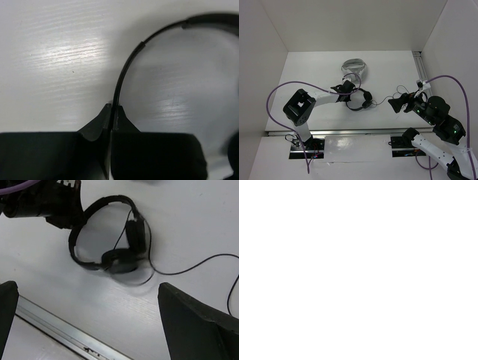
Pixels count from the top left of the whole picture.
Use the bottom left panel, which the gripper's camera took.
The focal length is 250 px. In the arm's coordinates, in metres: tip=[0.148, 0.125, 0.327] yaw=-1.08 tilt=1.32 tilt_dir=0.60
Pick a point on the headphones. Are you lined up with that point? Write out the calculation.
Headphones: at (108, 235)
Going straight down, the gripper lands at: (166, 338)
Gap right in the image ≈ -0.101 m
Gap up in the image ≈ 0.216 m
Image right, in the arm's axes = (cos(yaw), sin(yaw)) = (cos(-1.08), sin(-1.08)) = (0.471, -0.882)
Image up, in the arm's axes = (-sin(yaw), cos(yaw)) = (0.882, 0.471)
Move = gap right · image right + gap up · image up = -0.101 · (0.471, -0.882) + 0.216 · (0.882, 0.471) = (0.143, 0.191) m
Target = tip + move = (0.148, 0.125) + (0.143, 0.191) = (0.291, 0.316) m
Length of the move = √(0.143² + 0.191²) = 0.239 m
Lined up (within 0.02 m)? 0.239 ≥ 0.02, so no
